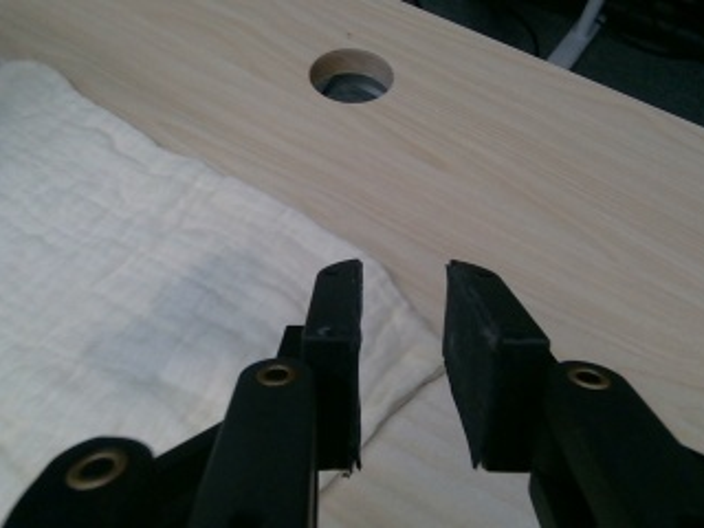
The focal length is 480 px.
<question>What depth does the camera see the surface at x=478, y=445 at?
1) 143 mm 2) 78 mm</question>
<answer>2</answer>
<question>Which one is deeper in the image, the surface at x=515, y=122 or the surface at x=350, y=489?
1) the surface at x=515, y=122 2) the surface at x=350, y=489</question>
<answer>1</answer>
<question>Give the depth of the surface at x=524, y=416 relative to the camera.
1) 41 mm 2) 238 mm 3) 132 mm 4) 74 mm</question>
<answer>4</answer>
